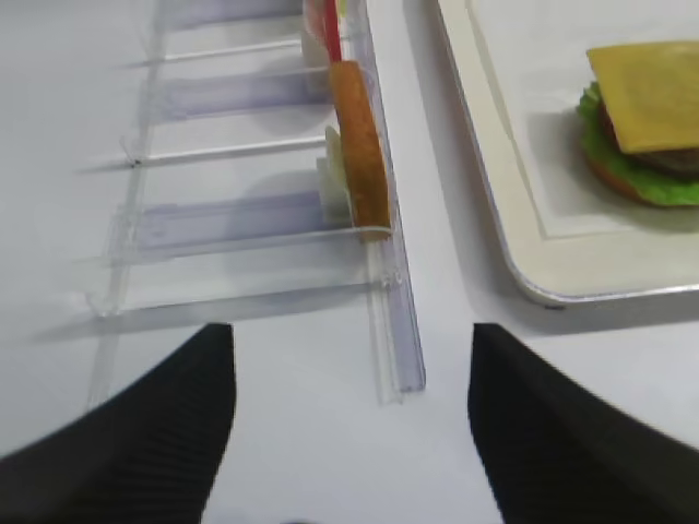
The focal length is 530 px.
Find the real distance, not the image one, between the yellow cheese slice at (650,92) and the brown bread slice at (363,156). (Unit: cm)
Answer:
18.4
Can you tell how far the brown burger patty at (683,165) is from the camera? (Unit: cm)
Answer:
30.4
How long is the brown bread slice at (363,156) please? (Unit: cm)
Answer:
8.9
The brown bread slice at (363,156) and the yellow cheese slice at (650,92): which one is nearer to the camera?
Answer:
brown bread slice
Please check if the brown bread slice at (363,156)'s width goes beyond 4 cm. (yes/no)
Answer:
no
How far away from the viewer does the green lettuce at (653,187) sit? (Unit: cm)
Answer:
31.2
